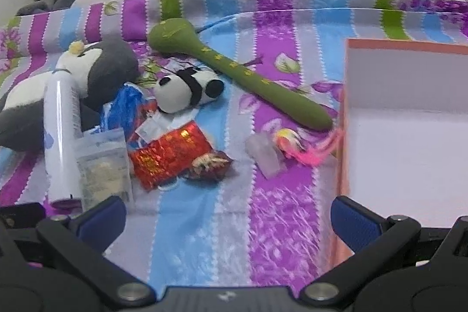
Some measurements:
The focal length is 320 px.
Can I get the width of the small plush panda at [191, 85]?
Looks like 6 cm.
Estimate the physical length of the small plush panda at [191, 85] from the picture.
around 10 cm
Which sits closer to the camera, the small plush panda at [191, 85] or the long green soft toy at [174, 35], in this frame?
The closer one is the small plush panda.
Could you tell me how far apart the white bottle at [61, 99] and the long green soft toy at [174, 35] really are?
Best guess: 27 cm.
